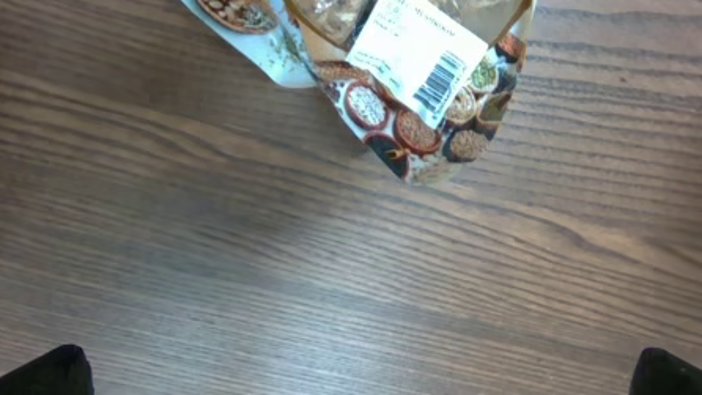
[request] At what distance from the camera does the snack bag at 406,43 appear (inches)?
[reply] Maybe 7.7 inches.
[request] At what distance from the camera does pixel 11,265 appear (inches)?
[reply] Maybe 10.4 inches.
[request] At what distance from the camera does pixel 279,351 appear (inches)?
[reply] Maybe 11.4 inches.
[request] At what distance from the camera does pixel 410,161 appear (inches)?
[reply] Maybe 8.3 inches.
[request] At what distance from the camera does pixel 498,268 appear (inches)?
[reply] Maybe 11.2 inches.
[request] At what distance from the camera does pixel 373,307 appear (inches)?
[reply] Maybe 11.2 inches.
